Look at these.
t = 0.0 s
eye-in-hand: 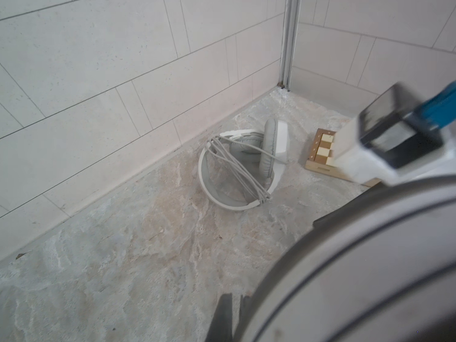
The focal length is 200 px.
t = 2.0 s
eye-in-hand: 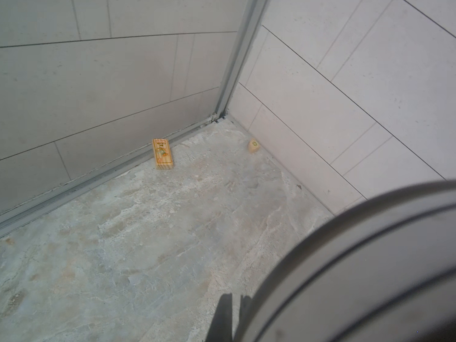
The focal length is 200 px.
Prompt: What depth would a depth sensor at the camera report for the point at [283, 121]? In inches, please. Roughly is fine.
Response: 20 inches

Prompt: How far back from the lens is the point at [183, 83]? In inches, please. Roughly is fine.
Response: 17 inches

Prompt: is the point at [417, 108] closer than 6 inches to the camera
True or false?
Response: false

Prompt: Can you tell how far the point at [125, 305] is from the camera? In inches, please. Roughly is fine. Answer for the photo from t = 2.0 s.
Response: 10 inches

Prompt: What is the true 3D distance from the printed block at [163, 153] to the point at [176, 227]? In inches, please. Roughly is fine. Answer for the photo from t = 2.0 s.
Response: 5 inches

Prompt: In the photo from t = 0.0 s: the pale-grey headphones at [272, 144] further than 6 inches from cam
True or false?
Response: true

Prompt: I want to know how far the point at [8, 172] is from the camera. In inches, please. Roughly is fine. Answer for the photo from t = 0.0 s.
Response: 16 inches

